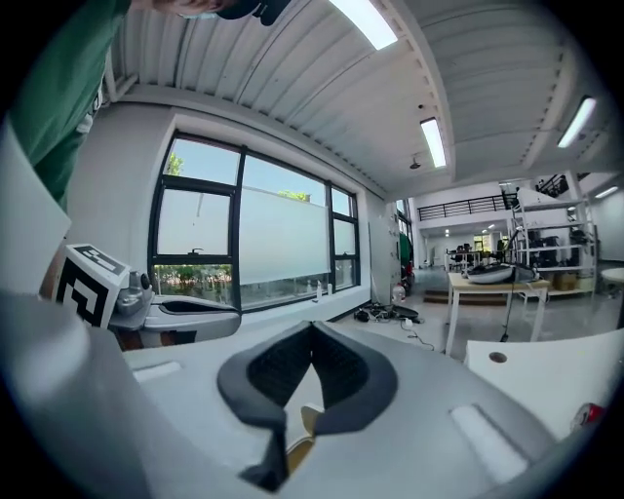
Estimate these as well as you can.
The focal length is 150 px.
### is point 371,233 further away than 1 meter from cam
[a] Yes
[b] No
a

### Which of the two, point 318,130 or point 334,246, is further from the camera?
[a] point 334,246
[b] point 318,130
a

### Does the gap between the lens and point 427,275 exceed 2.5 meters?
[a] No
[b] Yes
b

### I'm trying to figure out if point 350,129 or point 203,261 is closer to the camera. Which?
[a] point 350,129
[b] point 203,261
b

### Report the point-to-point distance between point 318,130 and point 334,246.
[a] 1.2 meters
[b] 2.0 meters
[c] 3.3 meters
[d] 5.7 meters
b

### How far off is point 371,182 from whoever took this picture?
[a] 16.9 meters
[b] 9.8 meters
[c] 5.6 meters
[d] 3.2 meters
d

